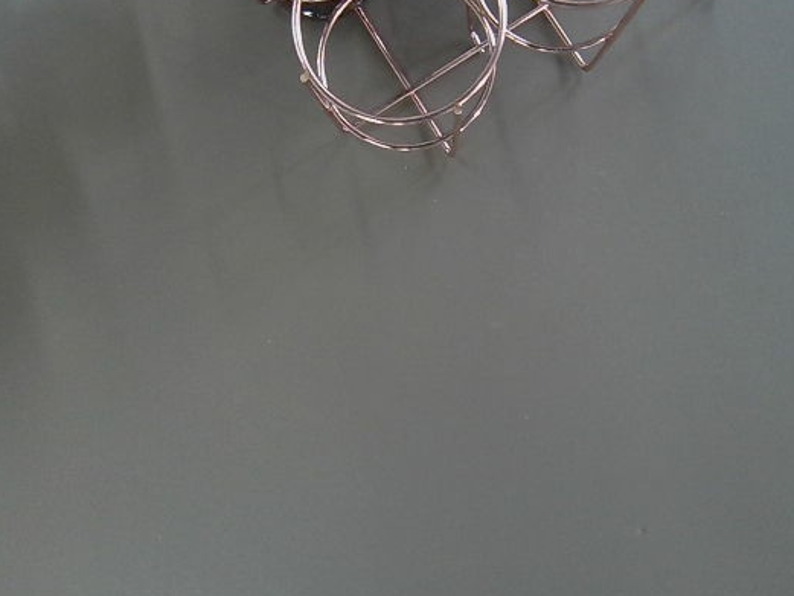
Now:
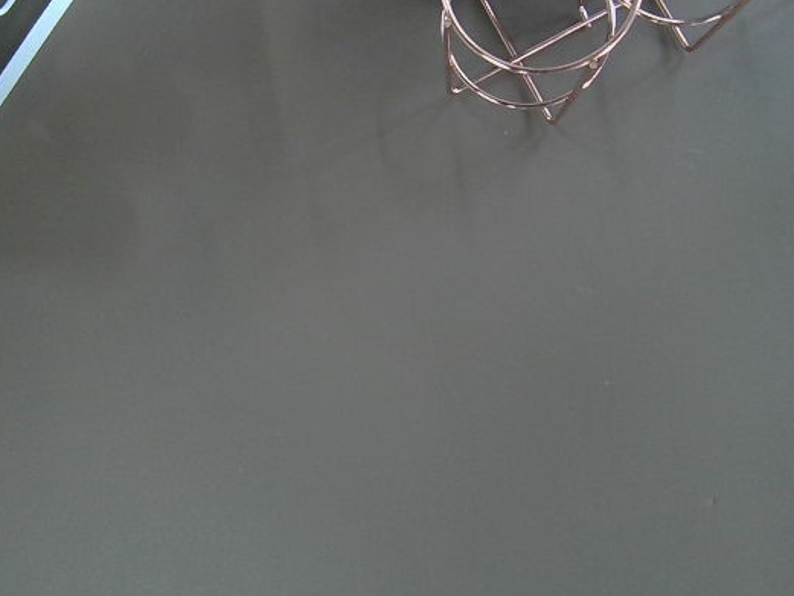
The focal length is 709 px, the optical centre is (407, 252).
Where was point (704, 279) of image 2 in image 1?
[618, 304]
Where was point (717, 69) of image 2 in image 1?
[616, 86]
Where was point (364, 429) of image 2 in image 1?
[283, 483]
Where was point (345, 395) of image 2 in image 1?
[260, 451]
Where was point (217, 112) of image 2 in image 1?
[107, 167]
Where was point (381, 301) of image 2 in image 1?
[291, 350]
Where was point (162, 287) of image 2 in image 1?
[64, 353]
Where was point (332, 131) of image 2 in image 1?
[228, 179]
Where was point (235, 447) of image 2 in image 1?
[152, 512]
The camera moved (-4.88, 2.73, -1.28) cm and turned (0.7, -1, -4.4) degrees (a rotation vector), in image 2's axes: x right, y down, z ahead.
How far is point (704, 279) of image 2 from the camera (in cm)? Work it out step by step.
Match in image 1: (618, 304)
Lens distortion: small
Corrected for the turn = (618, 304) rotated by (-0.7, 1, 4.4) degrees = (627, 330)
Parallax in x = 627 − 704 = -77 px
Pixels from centre = 627 − 407 = 220 px
Depth = (focal length × move right − pixels from centre × move ahead) ÷ parallax = (709 × (-4.88) − 220 × (-1.28)) ÷ (-77) = (-3459.92 − (-281.6)) ÷ (-77) = -3178.32 ÷ (-77) = 41.3 cm
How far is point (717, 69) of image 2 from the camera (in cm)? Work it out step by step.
Match in image 1: (616, 86)
Lens distortion: small
Corrected for the turn = (616, 86) rotated by (-0.7, 1, 4.4) degrees = (641, 111)
Parallax in x = 641 − 717 = -76 px
Pixels from centre = 641 − 407 = 234 px
Depth = (focal length × move right − pixels from centre × move ahead) ÷ parallax = (709 × (-4.88) − 234 × (-1.28)) ÷ (-76) = (-3459.92 − (-299.52)) ÷ (-76) = -3160.4 ÷ (-76) = 41.6 cm
